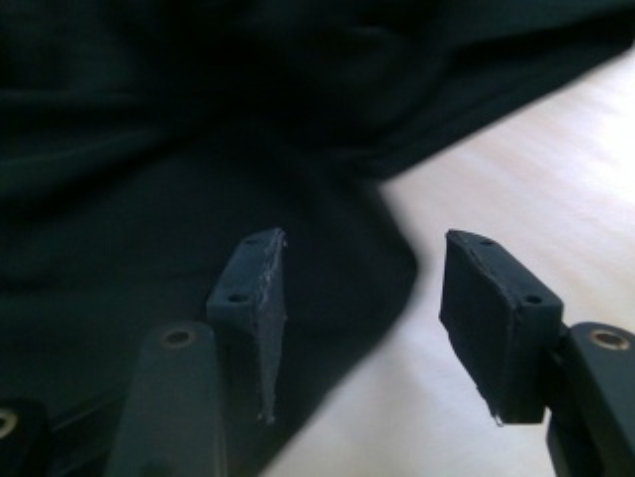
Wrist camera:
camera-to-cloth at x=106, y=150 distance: 8 inches
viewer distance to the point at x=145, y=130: 8 inches
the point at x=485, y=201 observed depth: 7 inches
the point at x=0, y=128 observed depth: 8 inches
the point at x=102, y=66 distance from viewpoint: 8 inches
